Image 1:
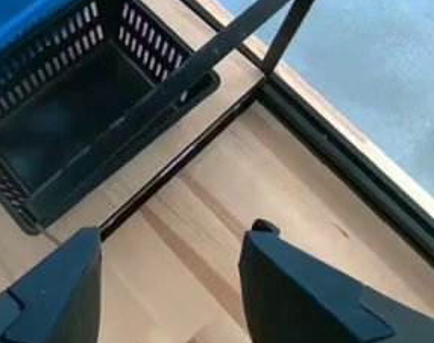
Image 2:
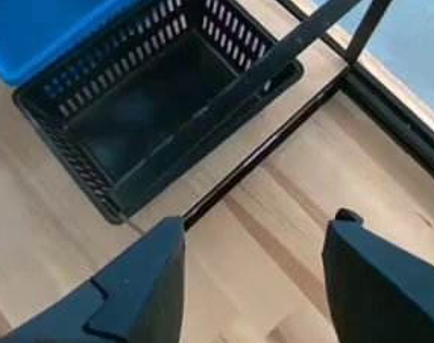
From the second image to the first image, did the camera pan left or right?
right

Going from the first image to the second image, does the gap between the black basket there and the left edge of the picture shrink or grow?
grow

